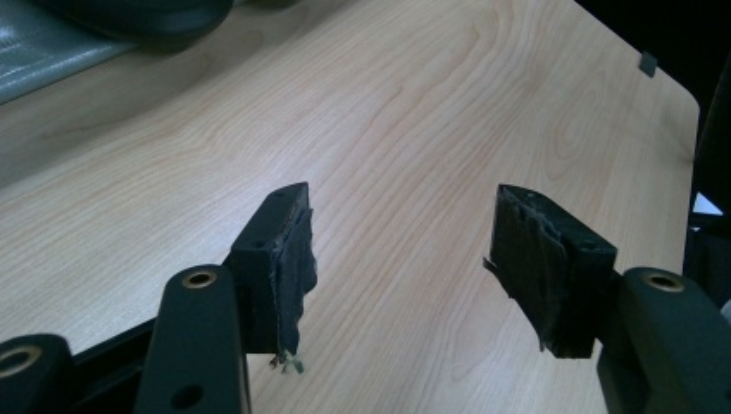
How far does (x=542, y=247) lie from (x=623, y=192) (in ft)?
0.946

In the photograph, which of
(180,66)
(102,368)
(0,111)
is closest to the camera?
(102,368)

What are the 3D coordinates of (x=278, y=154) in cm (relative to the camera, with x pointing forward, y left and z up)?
(21.2, 4.9, 3.0)

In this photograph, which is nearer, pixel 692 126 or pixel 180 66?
pixel 180 66

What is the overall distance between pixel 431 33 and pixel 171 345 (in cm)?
32.5

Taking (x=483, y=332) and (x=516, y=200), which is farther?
(x=483, y=332)

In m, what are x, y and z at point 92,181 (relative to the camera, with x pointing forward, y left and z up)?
(0.171, 0.126, 0.012)

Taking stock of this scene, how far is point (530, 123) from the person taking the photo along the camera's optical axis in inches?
12.14

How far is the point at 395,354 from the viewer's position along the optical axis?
7.17 inches

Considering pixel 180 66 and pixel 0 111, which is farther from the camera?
pixel 180 66

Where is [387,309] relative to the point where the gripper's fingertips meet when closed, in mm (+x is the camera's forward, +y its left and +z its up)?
(80, -1, -50)

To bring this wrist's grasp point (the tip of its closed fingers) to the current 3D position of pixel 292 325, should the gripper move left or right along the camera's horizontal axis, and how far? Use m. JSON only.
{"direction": "left", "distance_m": 0.026}

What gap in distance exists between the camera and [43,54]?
18.5 centimetres

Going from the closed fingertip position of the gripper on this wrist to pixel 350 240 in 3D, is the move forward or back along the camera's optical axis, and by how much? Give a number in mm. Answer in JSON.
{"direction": "forward", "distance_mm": 91}

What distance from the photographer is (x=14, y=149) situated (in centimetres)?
16.6

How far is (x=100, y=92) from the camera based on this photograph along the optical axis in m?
0.193

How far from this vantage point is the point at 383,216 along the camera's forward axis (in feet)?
0.711

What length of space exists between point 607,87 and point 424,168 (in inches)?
10.74

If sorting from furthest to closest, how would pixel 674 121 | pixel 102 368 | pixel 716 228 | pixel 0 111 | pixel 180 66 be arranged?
pixel 674 121, pixel 716 228, pixel 180 66, pixel 0 111, pixel 102 368

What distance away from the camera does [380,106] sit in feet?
0.846

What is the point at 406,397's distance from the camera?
0.573 ft

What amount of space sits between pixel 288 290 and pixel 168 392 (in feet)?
0.116

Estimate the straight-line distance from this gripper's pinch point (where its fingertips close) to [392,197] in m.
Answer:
0.114

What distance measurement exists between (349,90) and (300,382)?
0.595 feet

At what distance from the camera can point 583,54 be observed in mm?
400

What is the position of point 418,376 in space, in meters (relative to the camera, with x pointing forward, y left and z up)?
(0.181, -0.025, -0.082)

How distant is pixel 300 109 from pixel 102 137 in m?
0.106
